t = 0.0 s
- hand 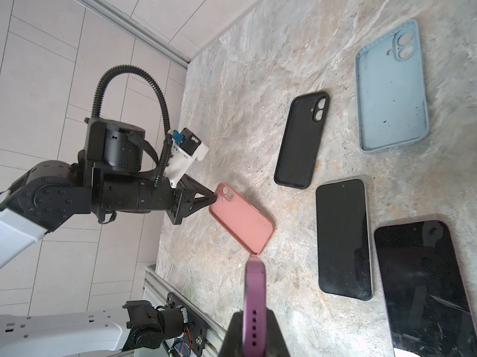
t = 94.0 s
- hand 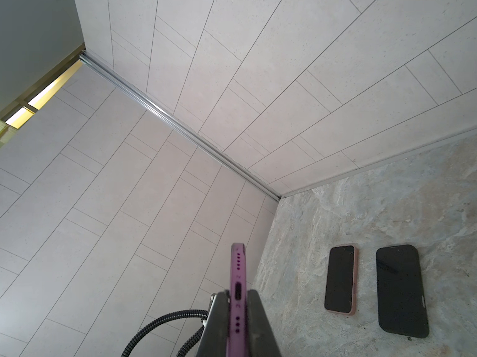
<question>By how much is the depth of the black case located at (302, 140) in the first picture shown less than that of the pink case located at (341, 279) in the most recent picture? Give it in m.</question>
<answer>0.132</answer>
